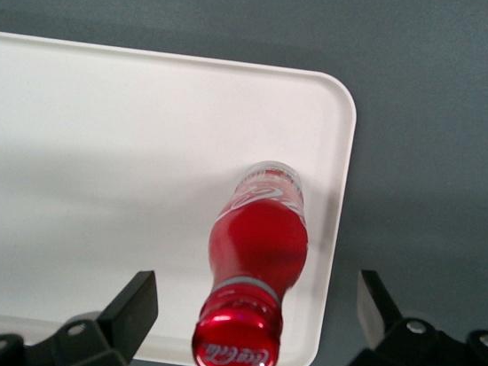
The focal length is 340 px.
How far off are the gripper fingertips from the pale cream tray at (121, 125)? approximately 19.3 cm
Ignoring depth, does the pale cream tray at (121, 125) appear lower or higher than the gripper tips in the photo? higher
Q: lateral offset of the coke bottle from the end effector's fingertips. right 0.3 cm
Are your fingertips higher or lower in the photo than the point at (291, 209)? lower
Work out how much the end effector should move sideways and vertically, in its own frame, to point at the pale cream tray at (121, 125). left 12.0 cm, up 6.5 cm
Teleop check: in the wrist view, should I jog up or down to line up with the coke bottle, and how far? up 1.6 cm
